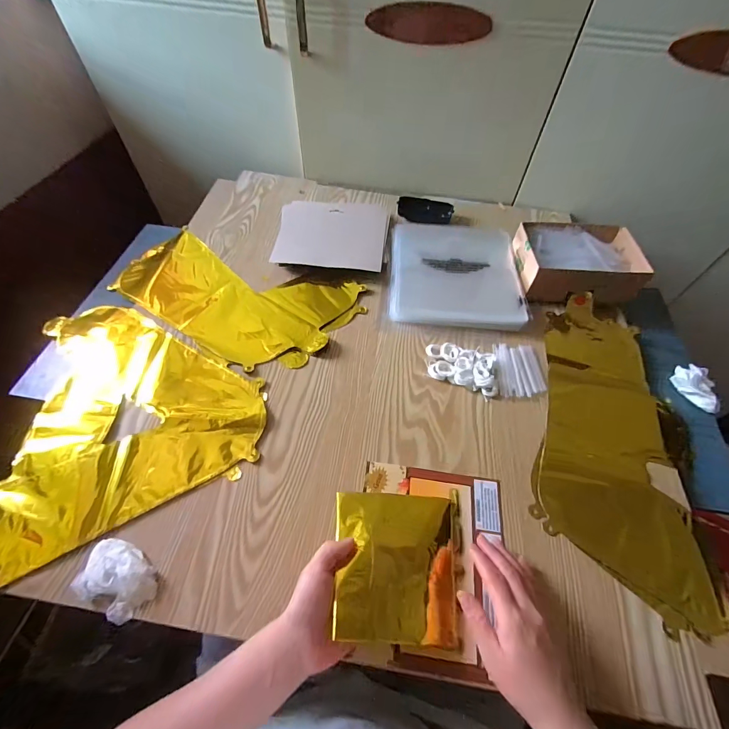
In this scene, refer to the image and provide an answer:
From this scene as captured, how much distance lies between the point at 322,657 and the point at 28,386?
1.837ft

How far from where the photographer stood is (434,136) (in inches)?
28.59

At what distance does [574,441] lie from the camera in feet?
1.59

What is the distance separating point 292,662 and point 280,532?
12.5cm

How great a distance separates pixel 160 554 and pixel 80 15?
1074mm

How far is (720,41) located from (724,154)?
0.870 ft

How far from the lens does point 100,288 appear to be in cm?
64.1

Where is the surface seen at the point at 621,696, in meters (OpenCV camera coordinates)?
(0.238, 0.308, 0.333)

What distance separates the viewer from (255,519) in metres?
0.41

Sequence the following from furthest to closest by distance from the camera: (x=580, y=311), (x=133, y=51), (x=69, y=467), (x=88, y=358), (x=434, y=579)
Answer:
1. (x=133, y=51)
2. (x=580, y=311)
3. (x=88, y=358)
4. (x=69, y=467)
5. (x=434, y=579)

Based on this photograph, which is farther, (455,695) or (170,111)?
(170,111)

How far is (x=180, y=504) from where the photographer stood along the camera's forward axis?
423 millimetres

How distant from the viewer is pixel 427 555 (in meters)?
0.39

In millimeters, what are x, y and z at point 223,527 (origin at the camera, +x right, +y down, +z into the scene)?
(-161, 185, 407)

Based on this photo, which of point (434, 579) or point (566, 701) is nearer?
point (566, 701)

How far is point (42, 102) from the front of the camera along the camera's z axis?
898 mm

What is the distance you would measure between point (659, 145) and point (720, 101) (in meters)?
0.10

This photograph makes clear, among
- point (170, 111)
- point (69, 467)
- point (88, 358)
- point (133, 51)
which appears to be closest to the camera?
point (69, 467)

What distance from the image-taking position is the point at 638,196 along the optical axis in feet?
2.73

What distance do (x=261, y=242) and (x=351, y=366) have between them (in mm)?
339

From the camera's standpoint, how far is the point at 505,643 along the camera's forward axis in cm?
30.8

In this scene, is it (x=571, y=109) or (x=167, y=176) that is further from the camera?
(x=167, y=176)

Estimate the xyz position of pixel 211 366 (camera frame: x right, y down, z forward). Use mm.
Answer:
(-223, 3, 521)
